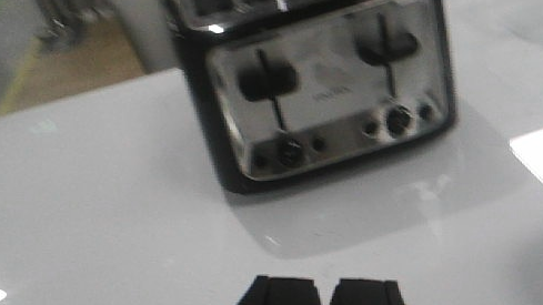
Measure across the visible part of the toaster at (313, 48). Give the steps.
Physical size: about 23.8 cm
Opposite edges: (190, 88), (441, 7)
Size in the image = sqrt((441 - 190)^2 + (88 - 7)^2) = 264 px
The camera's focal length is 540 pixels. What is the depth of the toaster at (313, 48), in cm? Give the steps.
Depth = focal length * physical size / size in the image = 540 * 23.8 / 264 = 48.7 cm
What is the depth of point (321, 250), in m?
0.489
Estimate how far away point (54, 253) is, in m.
0.555
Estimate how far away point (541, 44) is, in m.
0.732
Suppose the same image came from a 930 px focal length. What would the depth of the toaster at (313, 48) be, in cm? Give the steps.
Depth = focal length * physical size / size in the image = 930 * 23.8 / 264 = 83.8 cm
